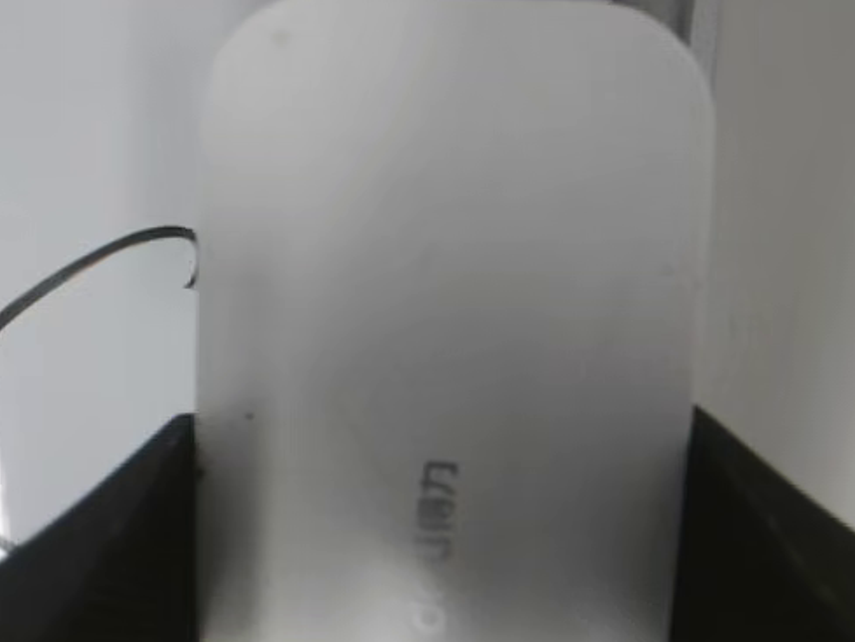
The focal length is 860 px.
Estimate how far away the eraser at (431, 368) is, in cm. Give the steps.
Physical size ≈ 5.9 cm
Edge pixels: (198, 360), (691, 379)
Size in the image = √((691 − 198)² + (379 − 360)²) = 493 px
Distance from the camera = focal length × physical size ÷ size in the image = 860 × 5.9 ÷ 493 = 10.3 cm
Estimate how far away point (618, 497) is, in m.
0.103
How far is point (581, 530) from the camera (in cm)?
10.3
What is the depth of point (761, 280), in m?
0.172
